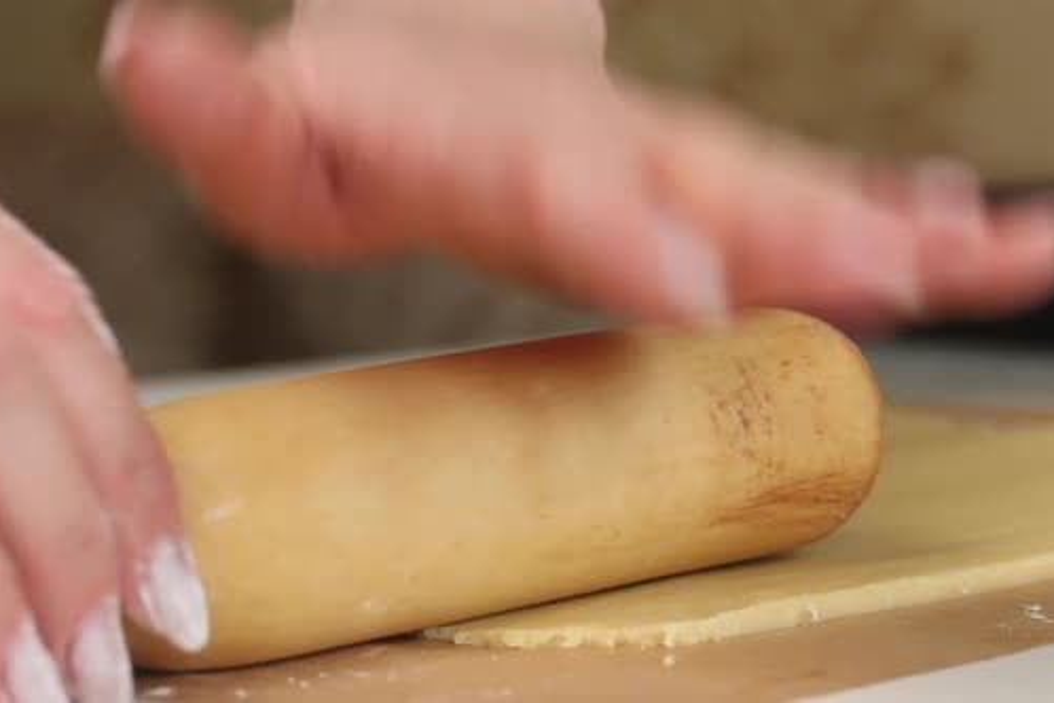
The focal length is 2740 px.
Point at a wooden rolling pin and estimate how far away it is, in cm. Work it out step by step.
Position in the image: (513, 477)
Opposite edges: (195, 541), (875, 407)
Size in the image = √((875 − 195)² + (541 − 407)²) = 693 px
Physical size ≈ 18.0 cm
Depth = focal length × physical size ÷ size in the image = 2740 × 18.0 ÷ 693 = 71.2 cm
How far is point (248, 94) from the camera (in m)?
0.627
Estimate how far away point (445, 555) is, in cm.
69.4
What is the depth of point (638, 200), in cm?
60.3
